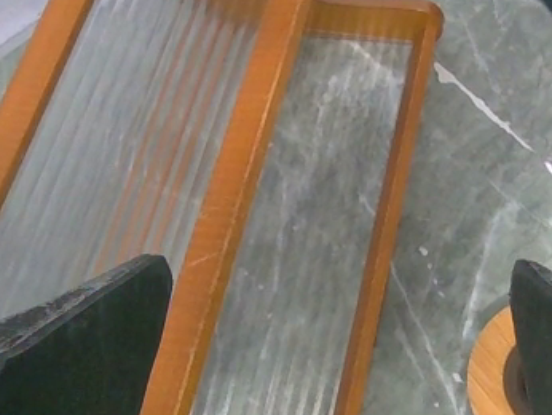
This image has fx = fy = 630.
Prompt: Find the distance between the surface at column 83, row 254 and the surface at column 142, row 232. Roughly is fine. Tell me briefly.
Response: Straight line: 3 cm.

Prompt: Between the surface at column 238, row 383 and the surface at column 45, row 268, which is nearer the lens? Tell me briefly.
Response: It looks like the surface at column 45, row 268 is nearer.

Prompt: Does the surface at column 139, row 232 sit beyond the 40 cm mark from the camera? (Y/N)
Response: N

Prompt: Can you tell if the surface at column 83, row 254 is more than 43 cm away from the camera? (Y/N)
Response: N

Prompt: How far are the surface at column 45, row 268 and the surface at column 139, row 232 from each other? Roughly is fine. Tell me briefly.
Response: Somewhere around 4 cm.

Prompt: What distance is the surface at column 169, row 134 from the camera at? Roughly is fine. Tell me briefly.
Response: 32 cm.

